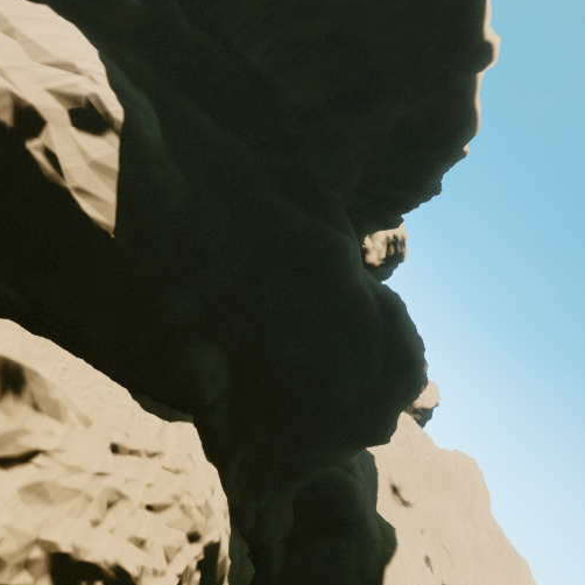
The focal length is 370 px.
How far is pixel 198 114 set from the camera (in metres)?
24.2

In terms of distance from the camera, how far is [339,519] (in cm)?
3331

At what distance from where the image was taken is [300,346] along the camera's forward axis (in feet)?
89.9

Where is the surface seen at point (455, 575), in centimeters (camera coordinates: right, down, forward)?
(2724, 4738, 5682)

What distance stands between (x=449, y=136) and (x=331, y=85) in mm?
15323

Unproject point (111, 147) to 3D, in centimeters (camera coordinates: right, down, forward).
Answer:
(-799, -636, 1792)

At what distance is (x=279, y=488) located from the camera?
2848 cm

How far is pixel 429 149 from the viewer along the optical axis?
36.2 meters

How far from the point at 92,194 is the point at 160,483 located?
479 inches

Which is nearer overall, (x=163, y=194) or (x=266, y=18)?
(x=163, y=194)

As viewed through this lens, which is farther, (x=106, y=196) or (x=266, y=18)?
(x=266, y=18)

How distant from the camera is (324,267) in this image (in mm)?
29383

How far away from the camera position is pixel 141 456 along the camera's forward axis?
1344 cm

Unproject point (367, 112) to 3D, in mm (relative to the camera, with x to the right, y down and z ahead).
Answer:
(5677, -13192, 28453)

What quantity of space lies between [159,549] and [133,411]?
16.5 feet

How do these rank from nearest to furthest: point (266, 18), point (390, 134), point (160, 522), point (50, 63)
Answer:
point (160, 522), point (50, 63), point (266, 18), point (390, 134)

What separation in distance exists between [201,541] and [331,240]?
22.3 m

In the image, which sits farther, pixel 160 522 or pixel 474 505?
pixel 474 505

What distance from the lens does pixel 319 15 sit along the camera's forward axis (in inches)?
985

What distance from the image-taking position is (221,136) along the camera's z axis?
25409 millimetres

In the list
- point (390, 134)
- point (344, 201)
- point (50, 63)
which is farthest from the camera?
point (344, 201)

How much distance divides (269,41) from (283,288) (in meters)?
16.5

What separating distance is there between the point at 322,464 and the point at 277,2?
32.6 meters
